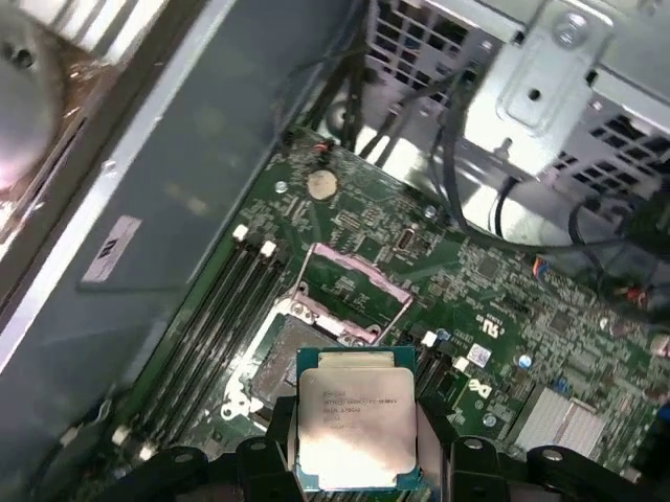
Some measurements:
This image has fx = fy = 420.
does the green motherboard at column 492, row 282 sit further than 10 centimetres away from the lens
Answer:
yes
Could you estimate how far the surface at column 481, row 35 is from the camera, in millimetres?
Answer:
Close to 207 millimetres.
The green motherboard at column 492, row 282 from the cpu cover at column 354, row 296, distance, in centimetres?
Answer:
Somewhere around 9.2 centimetres.
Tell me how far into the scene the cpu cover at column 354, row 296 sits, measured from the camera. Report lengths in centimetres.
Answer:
About 27.4 centimetres.
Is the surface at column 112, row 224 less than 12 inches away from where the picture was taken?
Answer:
yes
